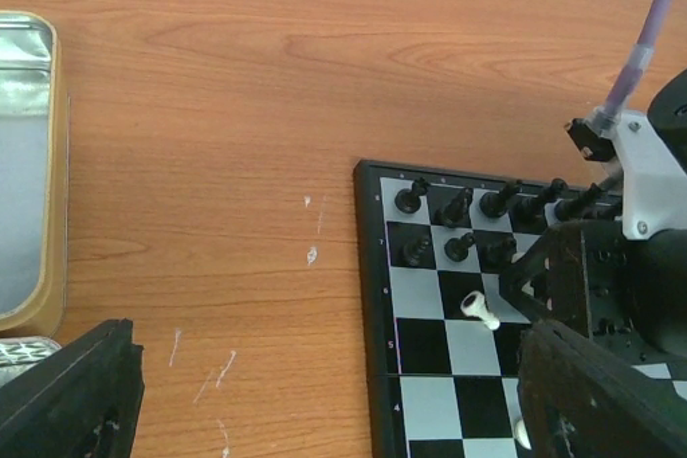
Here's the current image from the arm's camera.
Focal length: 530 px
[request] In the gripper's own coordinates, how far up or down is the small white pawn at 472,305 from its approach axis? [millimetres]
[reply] It's 145 mm down.
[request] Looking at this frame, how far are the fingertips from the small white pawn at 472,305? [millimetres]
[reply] It's 253 mm.
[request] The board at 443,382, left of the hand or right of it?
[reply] I'd say right.
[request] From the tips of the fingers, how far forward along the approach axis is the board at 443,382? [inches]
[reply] 5.7 in in the pointing direction.
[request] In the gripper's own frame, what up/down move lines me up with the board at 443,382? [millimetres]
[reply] It's 165 mm down in the gripper's frame.
